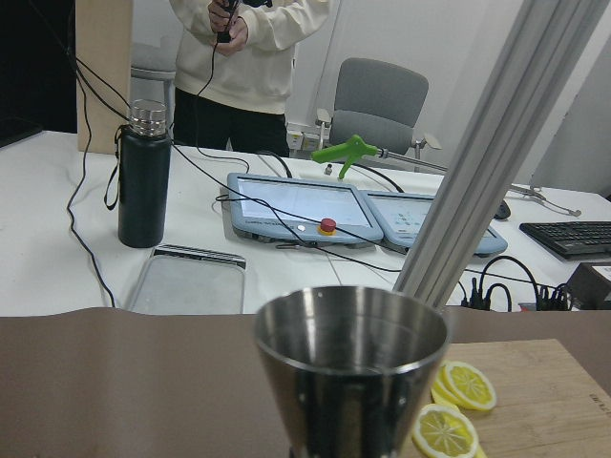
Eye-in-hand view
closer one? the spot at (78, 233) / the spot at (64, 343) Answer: spot at (64, 343)
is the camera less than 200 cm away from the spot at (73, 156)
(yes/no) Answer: Yes.
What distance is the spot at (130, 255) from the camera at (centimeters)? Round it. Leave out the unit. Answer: 69
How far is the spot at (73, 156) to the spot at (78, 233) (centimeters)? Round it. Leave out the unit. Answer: 28
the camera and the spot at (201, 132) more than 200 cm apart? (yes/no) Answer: No.
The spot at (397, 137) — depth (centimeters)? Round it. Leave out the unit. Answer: 217
